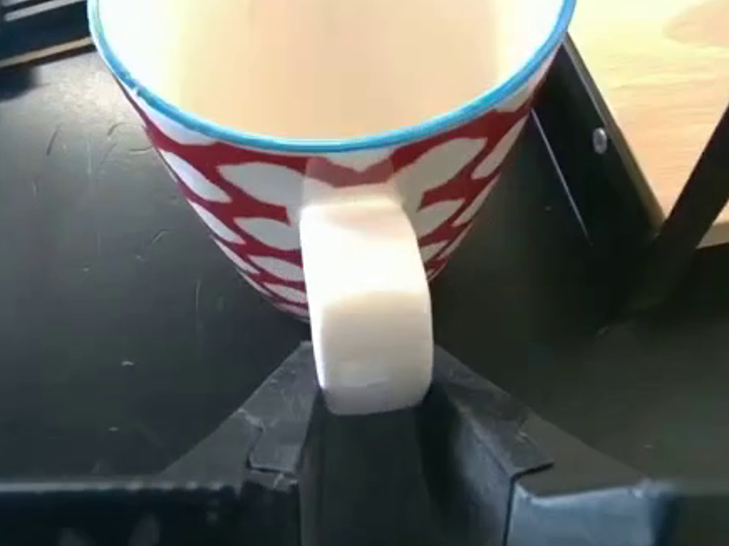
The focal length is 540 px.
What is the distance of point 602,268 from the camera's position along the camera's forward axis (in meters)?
0.17

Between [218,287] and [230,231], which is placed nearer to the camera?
[230,231]

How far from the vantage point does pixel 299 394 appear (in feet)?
0.26

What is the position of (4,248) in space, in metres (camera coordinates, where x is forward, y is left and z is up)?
(0.209, 0.148, 0.010)

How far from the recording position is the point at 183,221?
20.5 centimetres

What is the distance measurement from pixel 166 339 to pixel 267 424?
12.7 cm

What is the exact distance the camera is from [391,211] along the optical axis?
91mm

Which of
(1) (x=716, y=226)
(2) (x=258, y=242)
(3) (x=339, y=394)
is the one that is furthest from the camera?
(1) (x=716, y=226)

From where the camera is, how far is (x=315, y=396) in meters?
0.08

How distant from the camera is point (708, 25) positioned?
155 mm

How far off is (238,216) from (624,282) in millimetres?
112

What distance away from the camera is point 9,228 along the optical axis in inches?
8.42

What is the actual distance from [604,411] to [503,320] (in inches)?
1.45

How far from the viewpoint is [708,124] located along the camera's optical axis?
0.462 feet

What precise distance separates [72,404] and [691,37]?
21.8 cm

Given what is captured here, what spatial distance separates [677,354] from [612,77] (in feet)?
0.26

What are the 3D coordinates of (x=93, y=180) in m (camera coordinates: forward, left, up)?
(0.220, 0.115, 0.039)

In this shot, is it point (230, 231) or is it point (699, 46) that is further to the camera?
point (699, 46)

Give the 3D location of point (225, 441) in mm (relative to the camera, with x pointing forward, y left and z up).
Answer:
(64, 17, -20)

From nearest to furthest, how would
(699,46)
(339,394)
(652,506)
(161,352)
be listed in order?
1. (652,506)
2. (339,394)
3. (699,46)
4. (161,352)

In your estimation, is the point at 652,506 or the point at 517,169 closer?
the point at 652,506

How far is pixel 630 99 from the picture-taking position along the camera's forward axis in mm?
147

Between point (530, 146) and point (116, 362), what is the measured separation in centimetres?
16.4
